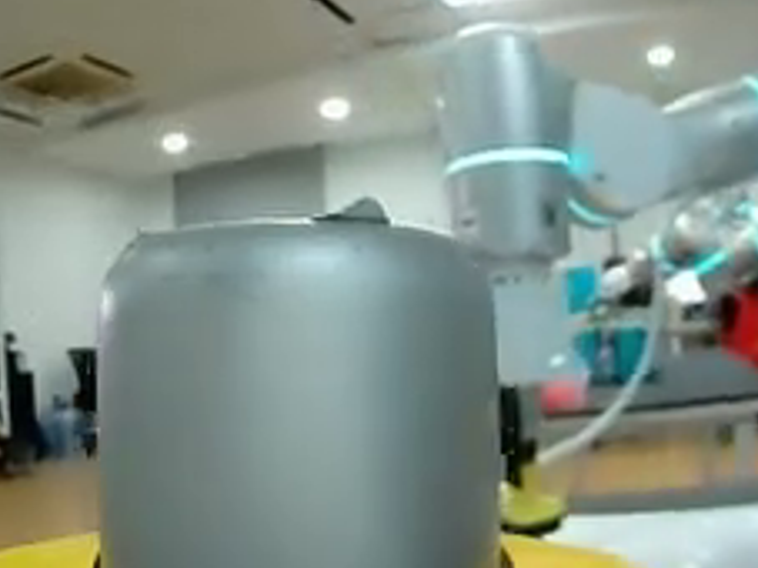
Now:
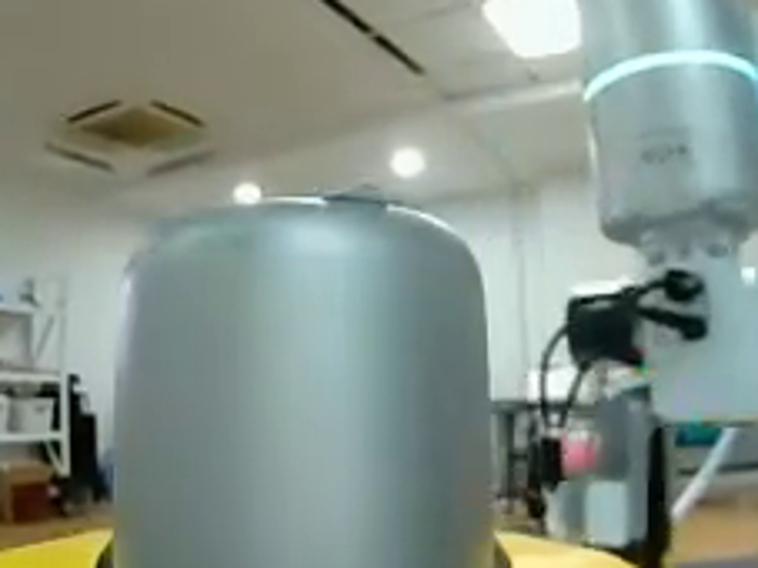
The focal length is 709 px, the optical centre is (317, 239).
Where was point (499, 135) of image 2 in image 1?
[426, 81]
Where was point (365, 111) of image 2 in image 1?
[294, 60]
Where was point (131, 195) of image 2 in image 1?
[61, 149]
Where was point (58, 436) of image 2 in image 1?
out of view
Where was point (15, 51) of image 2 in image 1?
out of view
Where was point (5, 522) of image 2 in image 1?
out of view
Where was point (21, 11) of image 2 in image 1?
out of view
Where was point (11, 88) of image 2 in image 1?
out of view
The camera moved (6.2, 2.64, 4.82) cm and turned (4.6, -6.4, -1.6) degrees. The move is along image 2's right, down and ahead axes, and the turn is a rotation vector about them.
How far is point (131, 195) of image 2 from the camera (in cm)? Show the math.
Match in image 1: (61, 149)
Lens distortion: too large to triangulate
Estimated depth ≈ 578.3 cm
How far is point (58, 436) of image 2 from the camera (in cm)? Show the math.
Match in image 1: out of view, so can't triangulate
Estimated depth ≈ 477.0 cm
